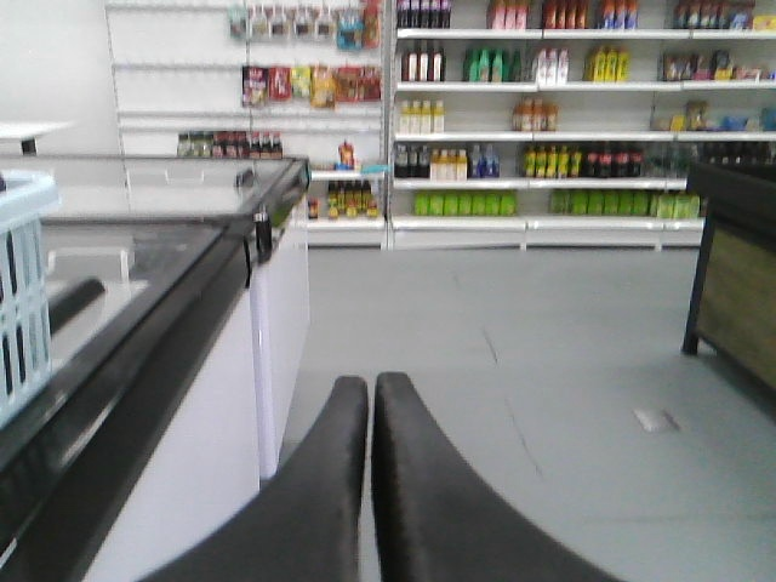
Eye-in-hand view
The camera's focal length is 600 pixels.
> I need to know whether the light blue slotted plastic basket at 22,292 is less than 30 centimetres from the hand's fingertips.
no
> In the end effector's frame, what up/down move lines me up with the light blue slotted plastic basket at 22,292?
down 9.2 centimetres
